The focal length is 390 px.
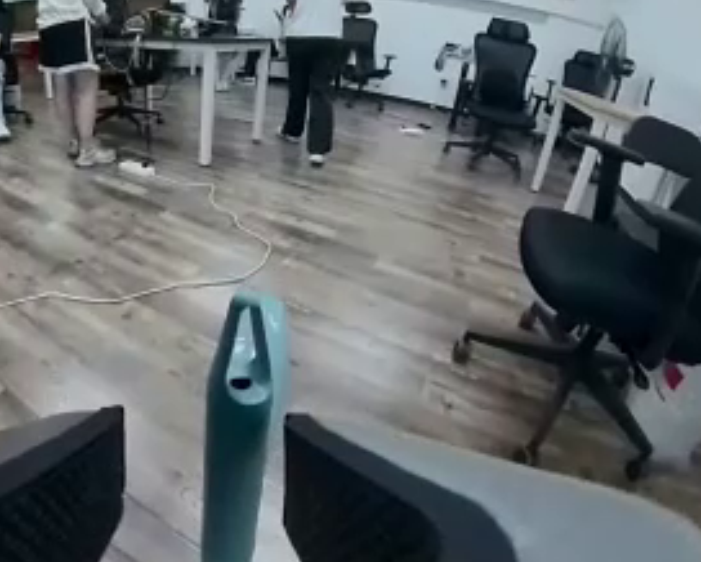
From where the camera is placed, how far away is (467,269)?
5.565 feet

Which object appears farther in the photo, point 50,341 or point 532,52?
point 532,52

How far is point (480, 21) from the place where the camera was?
13.079ft

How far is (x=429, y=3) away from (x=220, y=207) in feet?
13.063

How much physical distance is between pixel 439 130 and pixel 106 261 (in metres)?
3.550

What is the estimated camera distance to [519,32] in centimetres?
277.9

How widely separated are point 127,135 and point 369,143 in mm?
1893

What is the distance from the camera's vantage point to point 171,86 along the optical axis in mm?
3921

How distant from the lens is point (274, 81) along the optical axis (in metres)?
4.767

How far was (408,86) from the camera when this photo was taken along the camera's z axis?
458.6cm

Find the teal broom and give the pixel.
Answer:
[240,354]

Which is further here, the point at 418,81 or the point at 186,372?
the point at 418,81

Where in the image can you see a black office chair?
(655, 261)

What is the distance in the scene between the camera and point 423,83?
14.830 ft

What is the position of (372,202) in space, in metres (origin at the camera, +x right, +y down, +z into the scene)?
(0.124, -0.409, 2.071)

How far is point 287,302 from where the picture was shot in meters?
1.262

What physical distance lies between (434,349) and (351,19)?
12.145 feet

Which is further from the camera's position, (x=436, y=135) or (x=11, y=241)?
(x=436, y=135)

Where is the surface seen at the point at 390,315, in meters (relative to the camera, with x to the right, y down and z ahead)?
(0.133, 0.115, 1.342)
